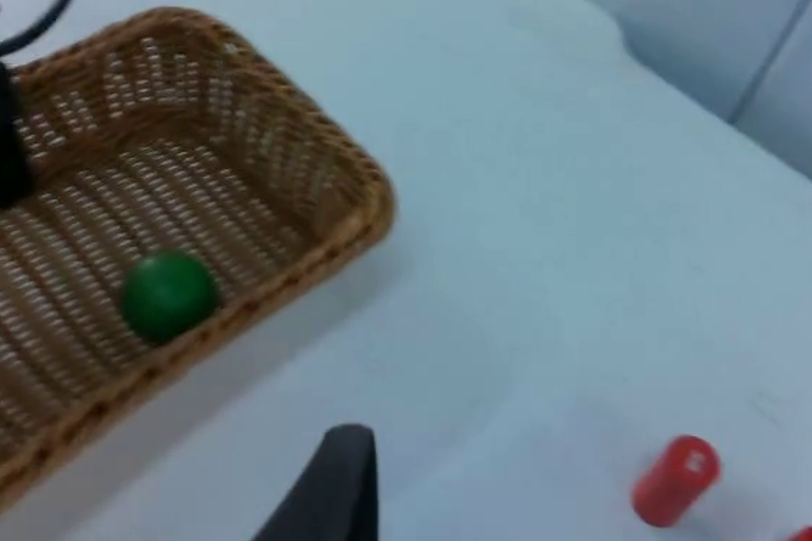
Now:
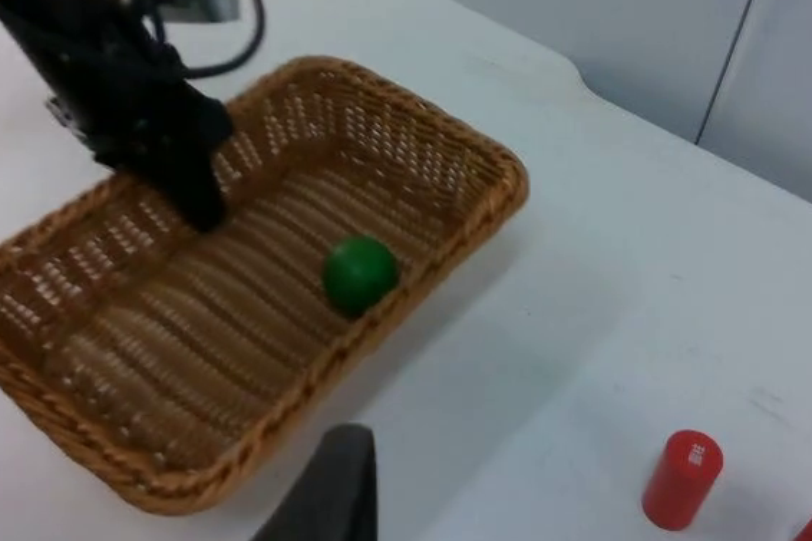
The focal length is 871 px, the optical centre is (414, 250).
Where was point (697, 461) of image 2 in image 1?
[695, 467]
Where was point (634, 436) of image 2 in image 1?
[633, 427]
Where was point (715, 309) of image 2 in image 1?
[730, 303]
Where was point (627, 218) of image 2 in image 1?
[654, 198]
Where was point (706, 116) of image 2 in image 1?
[749, 95]
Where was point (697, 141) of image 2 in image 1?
[735, 122]
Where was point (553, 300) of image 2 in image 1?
[568, 277]
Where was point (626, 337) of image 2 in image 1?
[637, 324]
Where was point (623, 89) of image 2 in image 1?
[666, 56]
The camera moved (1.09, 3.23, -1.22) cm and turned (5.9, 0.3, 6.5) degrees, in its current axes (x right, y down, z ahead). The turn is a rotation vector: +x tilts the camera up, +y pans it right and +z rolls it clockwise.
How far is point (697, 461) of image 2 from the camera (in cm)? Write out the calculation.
In image 1: (695, 467)
Lens distortion: small
Without the rotation = (695, 467) rotated by (-5.9, -0.3, -6.5) degrees = (727, 530)
Disparity in y = 530 - 461 = 69 px
Pixels from centre = 530 - 250 = 280 px
Depth = (focal length × move down - pixels from centre × move ahead) / disparity = (871 × 3.23 - 280 × (-1.22)) / 69 = (2813.33 - (-341.6)) / 69 = 3154.93 / 69 = 45.7 cm
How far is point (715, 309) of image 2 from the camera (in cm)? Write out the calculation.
In image 1: (730, 303)
Lens distortion: small
Without the rotation = (730, 303) rotated by (-5.9, -0.3, -6.5) degrees = (737, 357)
Disparity in y = 357 - 309 = 48 px
Pixels from centre = 357 - 250 = 107 px
Depth = (focal length × move down - pixels from centre × move ahead) / disparity = (871 × 3.23 - 107 × (-1.22)) / 48 = (2813.33 - (-130.54)) / 48 = 2943.87 / 48 = 61.3 cm
